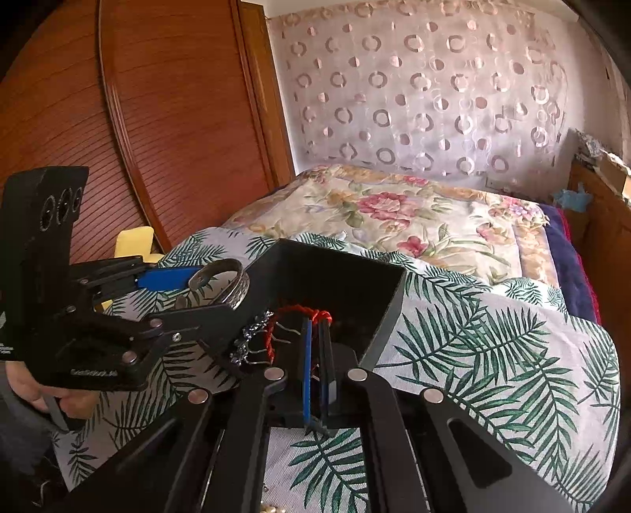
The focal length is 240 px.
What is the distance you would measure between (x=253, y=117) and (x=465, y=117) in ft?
4.70

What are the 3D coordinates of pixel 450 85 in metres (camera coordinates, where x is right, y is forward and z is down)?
(0.952, 1.134, -1.260)

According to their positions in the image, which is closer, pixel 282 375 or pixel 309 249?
pixel 282 375

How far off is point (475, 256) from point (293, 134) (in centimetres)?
195.6

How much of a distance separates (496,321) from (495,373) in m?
0.06

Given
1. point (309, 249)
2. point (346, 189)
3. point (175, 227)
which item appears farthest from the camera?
point (346, 189)

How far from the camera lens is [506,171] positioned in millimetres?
1288

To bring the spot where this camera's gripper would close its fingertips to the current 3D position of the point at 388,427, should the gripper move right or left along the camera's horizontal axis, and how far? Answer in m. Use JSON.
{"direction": "right", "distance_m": 0.019}

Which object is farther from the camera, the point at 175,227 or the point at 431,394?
the point at 175,227

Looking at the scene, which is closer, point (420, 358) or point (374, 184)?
point (420, 358)

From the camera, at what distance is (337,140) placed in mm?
1884

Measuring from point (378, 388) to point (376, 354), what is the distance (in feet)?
0.31

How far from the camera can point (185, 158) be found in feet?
2.68

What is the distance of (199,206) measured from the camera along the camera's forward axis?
37.03 inches

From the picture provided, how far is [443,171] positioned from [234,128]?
151.8cm

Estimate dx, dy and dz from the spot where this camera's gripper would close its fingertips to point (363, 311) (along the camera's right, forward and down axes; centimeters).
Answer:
(4.1, 7.2, 0.3)

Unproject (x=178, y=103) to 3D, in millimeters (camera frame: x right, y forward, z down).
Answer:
(-541, 689, -643)

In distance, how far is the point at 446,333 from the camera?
0.18 metres

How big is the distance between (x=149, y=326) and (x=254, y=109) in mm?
1262

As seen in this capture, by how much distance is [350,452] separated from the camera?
0.13m

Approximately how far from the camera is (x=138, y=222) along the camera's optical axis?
2.396 ft

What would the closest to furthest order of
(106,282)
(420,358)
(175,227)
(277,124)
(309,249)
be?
(106,282), (420,358), (309,249), (175,227), (277,124)

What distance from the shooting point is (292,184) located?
48.50 inches

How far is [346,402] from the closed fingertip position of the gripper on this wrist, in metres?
0.06

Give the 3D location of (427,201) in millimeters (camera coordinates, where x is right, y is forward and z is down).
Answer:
(498, 960, -285)

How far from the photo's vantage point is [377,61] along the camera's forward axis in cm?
127.7

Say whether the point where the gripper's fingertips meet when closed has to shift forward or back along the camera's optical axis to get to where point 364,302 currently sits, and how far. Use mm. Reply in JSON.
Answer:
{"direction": "forward", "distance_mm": 72}
